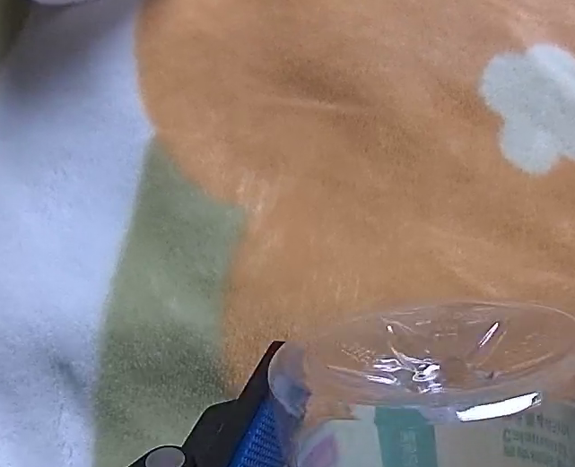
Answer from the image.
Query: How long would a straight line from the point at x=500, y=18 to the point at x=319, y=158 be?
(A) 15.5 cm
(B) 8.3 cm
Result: B
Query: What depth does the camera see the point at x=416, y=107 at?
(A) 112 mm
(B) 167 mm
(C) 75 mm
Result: B
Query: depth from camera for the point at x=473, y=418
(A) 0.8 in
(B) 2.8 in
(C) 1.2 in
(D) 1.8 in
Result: B
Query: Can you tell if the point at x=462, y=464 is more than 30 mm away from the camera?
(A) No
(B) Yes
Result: B
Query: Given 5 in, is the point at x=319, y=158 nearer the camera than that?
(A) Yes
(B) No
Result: B
